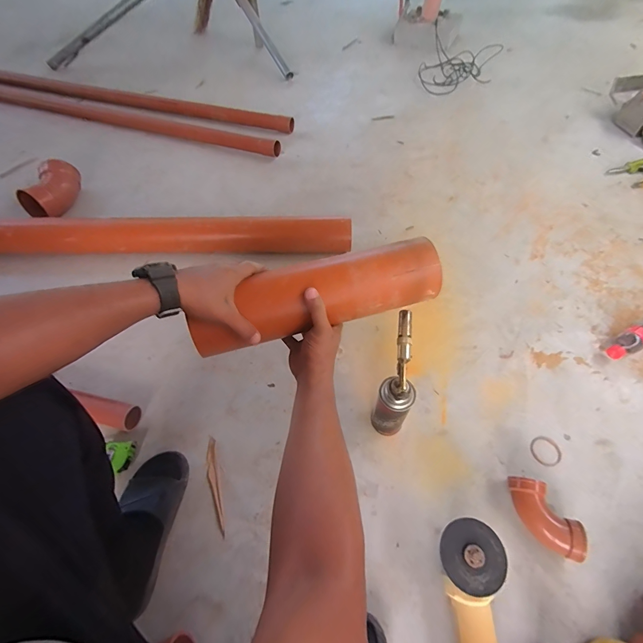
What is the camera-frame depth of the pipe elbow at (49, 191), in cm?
111.7
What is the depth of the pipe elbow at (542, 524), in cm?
62.3
